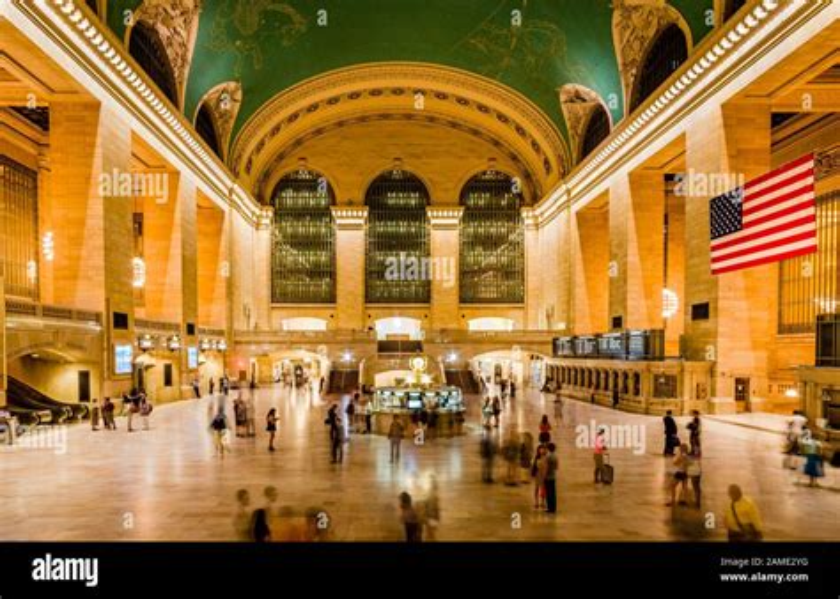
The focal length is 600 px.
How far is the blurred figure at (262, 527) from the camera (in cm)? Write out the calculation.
Edge pixels: (257, 508), (262, 542)
Physical span ≈ 32.5 cm
Span in the image = √((262 − 257)² + (542 − 508)²) = 34 px
Depth = focal length × physical span ÷ span in the image = 600 × 32.5 ÷ 34 = 573.5 cm
